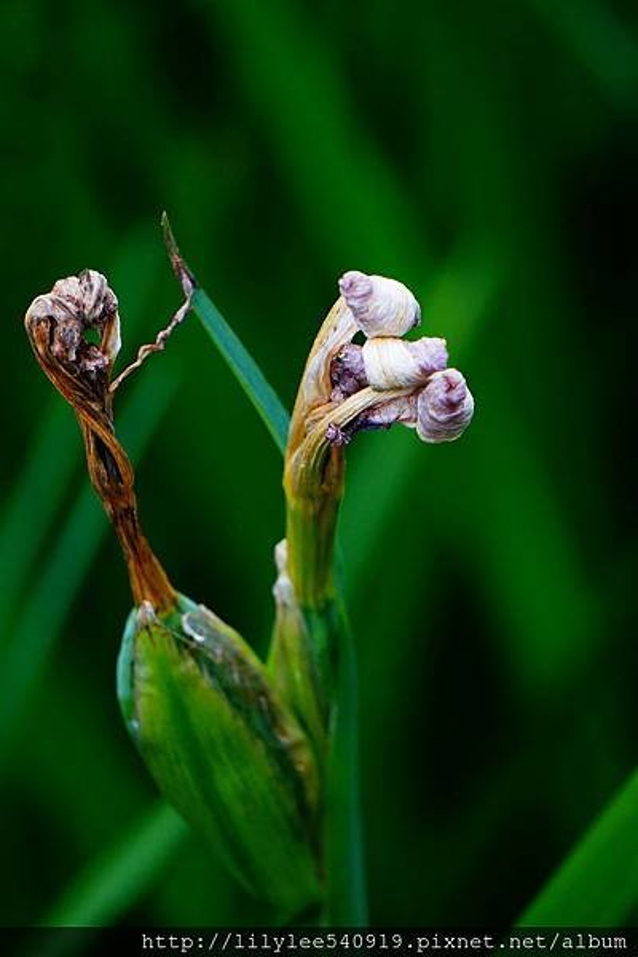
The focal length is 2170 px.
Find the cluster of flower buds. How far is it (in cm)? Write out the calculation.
Pixel: (394, 367)
Edges: (346, 273), (433, 441)
Size in the image = sqrt((433 - 346)^2 + (441 - 273)^2) = 189 px
Real size: about 2.5 cm
Distance = focal length * real size / size in the image = 2170 * 2.5 / 189 = 28.7 cm
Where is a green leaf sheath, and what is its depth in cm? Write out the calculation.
Pixel: (224, 750)
Edges: (134, 613), (307, 906)
Size in the image = sqrt((307 - 134)^2 + (906 - 613)^2) = 340 px
Real size: about 5.0 cm
Distance = focal length * real size / size in the image = 2170 * 5.0 / 340 = 31.9 cm
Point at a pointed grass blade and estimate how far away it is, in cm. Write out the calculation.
Pixel: (232, 348)
Edges: (161, 220), (284, 448)
Size in the image = sqrt((284 - 161)^2 + (448 - 220)^2) = 259 px
Real size: about 3.6 cm
Distance = focal length * real size / size in the image = 2170 * 3.6 / 259 = 30.2 cm
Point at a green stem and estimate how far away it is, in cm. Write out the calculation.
Pixel: (340, 775)
Edges: (337, 600), (346, 925)
Size in the image = sqrt((346 - 337)^2 + (925 - 600)^2) = 325 px
Real size: about 4.9 cm
Distance = focal length * real size / size in the image = 2170 * 4.9 / 325 = 32.7 cm
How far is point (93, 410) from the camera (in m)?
0.30
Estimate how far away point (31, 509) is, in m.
0.43
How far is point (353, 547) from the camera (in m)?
0.43
